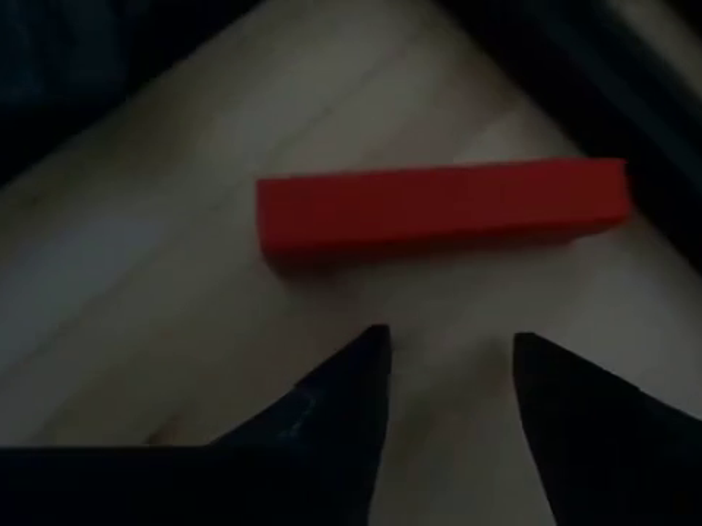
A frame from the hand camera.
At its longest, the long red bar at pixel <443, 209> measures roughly 3 inches.
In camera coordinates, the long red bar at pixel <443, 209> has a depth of 4 inches.
